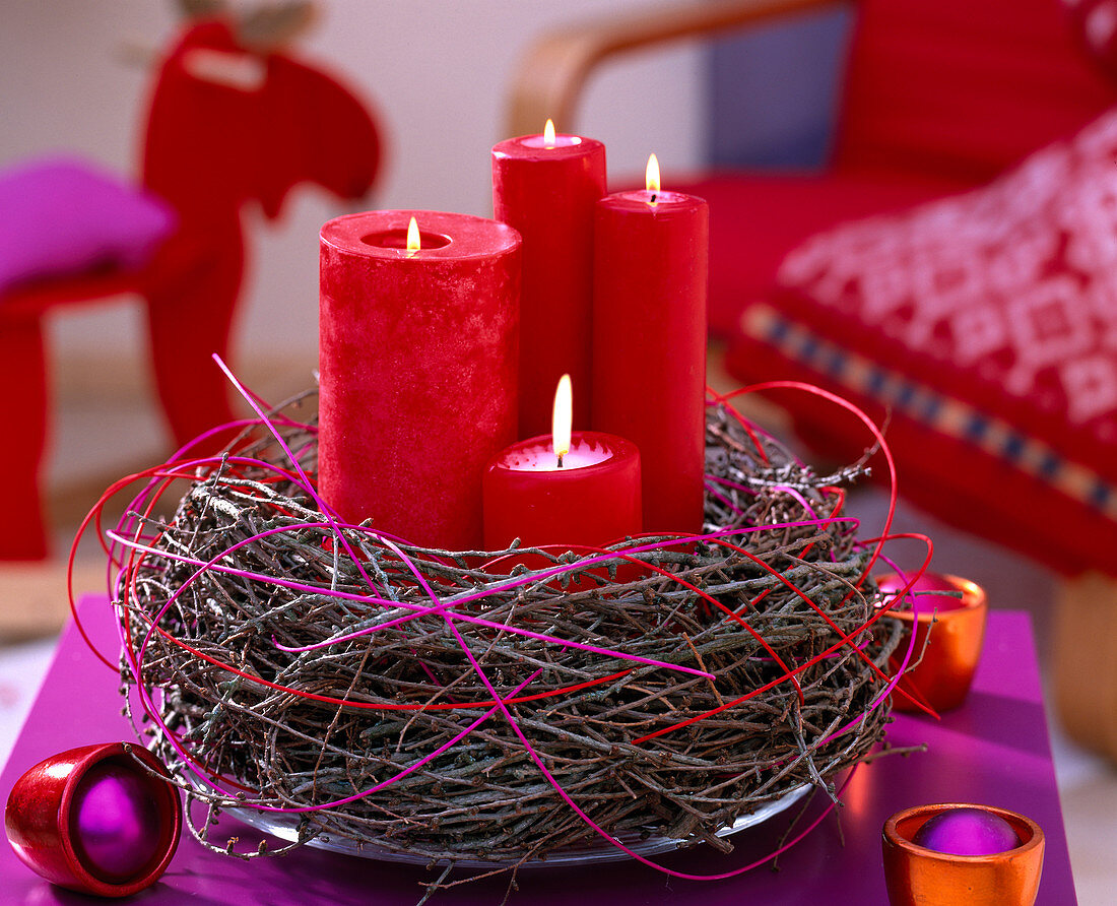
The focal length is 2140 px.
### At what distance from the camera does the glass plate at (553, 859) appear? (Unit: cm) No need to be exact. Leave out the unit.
89

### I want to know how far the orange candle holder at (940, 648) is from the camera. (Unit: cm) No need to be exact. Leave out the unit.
103

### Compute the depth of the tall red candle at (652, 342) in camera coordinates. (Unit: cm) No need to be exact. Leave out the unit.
96

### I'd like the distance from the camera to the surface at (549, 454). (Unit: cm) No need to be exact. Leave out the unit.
92

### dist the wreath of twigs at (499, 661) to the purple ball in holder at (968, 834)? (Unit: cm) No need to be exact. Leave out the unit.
21

